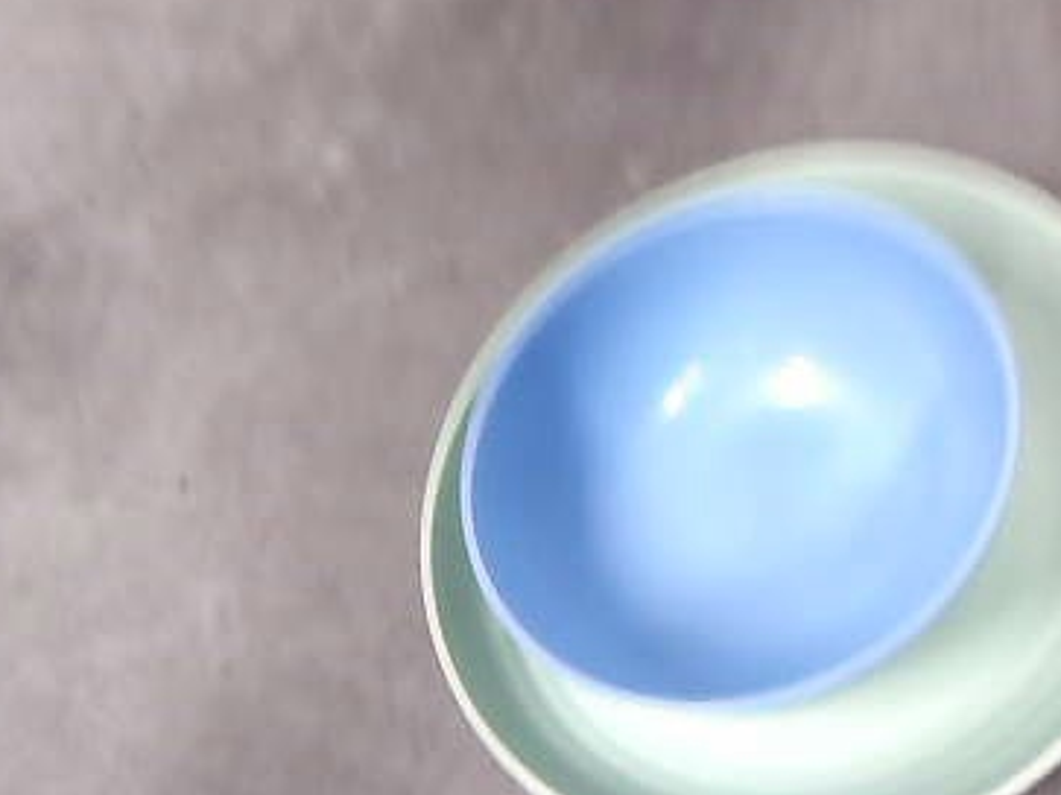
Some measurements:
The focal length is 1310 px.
To push the blue bowl at (740, 454) out of the shot without it ever being centred, should the camera turn right or left? Answer in JSON.
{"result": "left"}
Relative to the blue bowl at (740, 454), is steering to the left a move toward or away from it? Answer in JSON.
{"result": "away from"}
